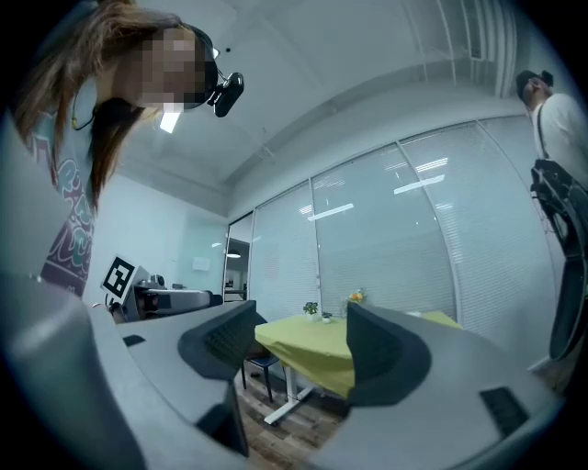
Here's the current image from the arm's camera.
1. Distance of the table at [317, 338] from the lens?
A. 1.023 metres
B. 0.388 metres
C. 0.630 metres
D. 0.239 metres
C. 0.630 metres
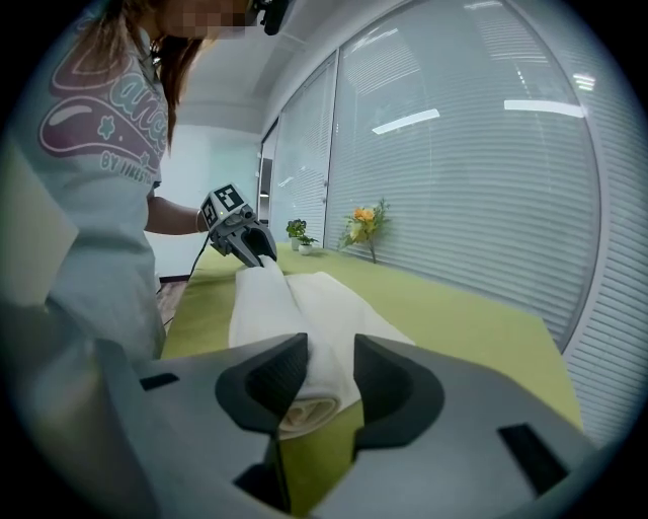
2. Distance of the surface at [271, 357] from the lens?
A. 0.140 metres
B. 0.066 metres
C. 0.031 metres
B. 0.066 metres
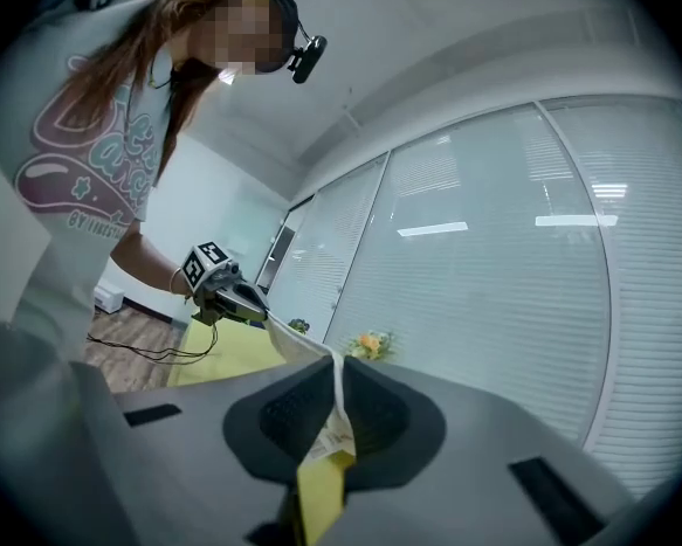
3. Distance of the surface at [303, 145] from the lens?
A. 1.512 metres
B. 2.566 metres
B. 2.566 metres
